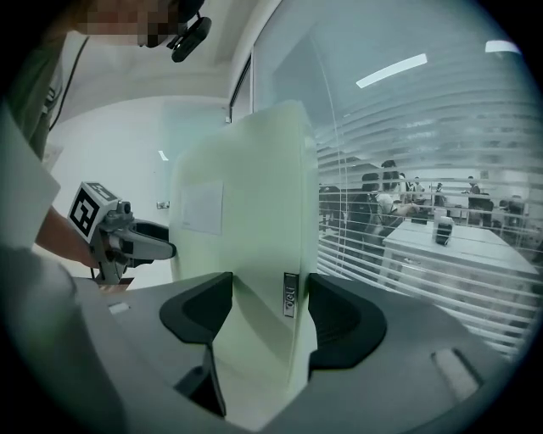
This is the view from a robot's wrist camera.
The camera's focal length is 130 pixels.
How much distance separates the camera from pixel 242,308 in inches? 3.8
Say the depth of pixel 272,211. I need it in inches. 3.6
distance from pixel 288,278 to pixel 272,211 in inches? 1.9
